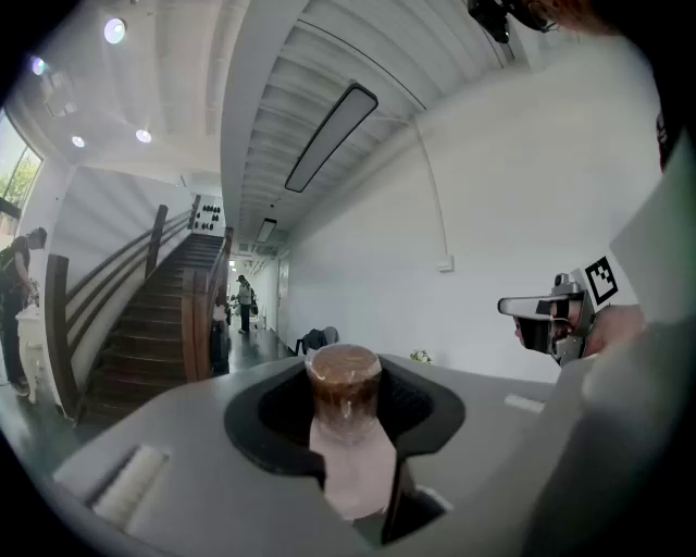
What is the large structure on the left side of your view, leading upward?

A dark staircase with railings

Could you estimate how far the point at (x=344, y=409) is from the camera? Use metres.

About 0.07 m from the camera.

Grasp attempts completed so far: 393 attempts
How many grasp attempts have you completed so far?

I have completed 393 grasp attempts so far.

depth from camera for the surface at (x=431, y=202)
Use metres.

0.95 m or so.

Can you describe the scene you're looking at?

I'm looking through a wide, round view at a bright indoor space with white walls and ceiling lights. A dark staircase with railings rises on one side, and a few people are around the room. In front of me is a brown, shiny cylindrical item, and a hand-held device with a black-and-white marker is on the other side.

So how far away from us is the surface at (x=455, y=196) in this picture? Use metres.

Its depth is about 0.82 m.

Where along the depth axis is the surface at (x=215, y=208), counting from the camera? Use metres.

About 5.48 m.

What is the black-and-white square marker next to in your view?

The marker is next to the hand-held device that a person is holding.

